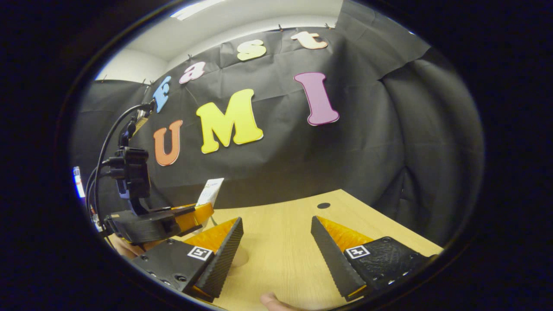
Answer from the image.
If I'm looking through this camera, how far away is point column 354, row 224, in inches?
12.0

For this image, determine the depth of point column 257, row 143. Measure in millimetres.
622

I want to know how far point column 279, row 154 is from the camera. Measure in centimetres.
60.8

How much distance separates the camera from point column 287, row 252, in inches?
10.6

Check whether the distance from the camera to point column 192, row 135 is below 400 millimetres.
No.

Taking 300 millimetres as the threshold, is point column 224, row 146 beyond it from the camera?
Yes.

